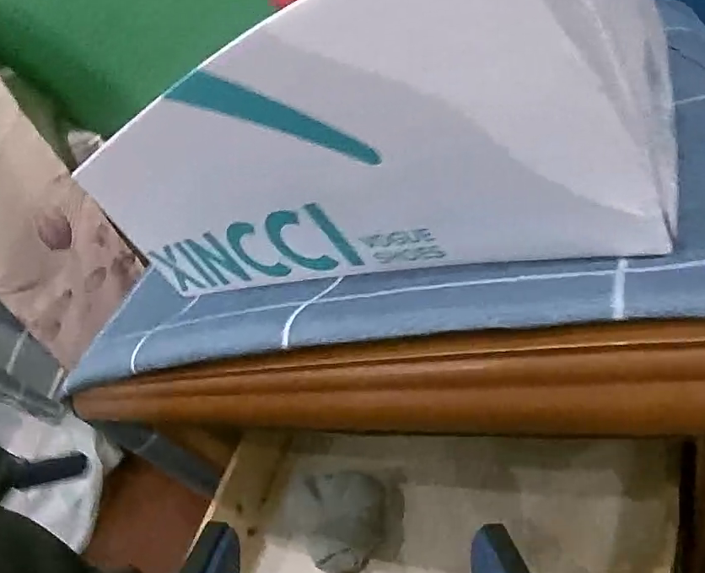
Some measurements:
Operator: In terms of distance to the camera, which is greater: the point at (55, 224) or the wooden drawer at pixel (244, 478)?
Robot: the point at (55, 224)
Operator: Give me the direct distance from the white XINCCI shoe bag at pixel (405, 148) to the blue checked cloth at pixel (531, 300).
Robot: approximately 6.2cm
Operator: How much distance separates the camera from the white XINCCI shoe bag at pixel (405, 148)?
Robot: approximately 16.4cm
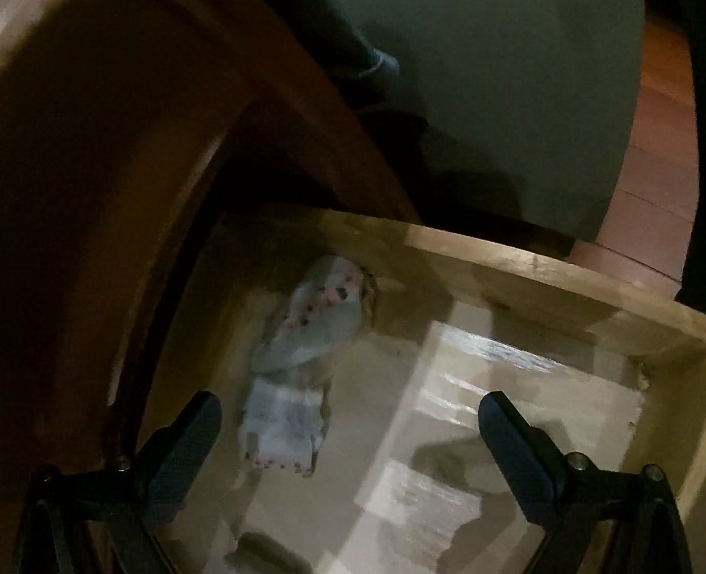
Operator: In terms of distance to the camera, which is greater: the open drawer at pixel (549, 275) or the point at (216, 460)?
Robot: the point at (216, 460)
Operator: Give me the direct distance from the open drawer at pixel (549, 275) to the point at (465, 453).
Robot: approximately 10.2cm
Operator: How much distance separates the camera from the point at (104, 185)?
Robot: approximately 6.4cm
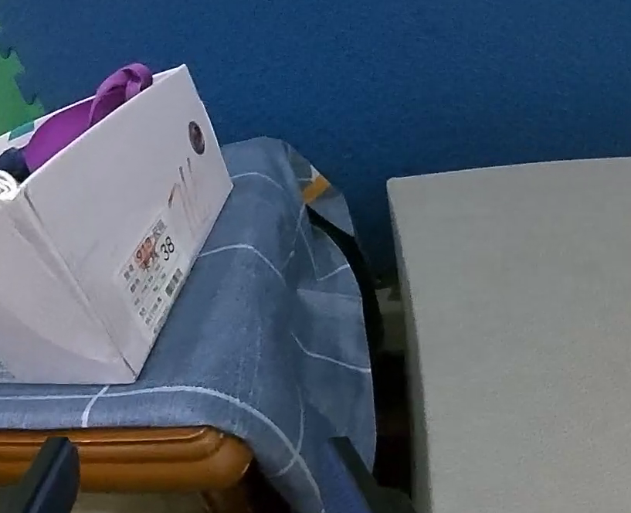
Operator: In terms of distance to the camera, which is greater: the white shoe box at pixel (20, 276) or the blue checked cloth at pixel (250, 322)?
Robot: the blue checked cloth
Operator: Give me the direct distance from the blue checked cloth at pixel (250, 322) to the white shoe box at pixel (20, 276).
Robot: approximately 12.3cm
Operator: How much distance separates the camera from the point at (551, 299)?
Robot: approximately 26.3cm
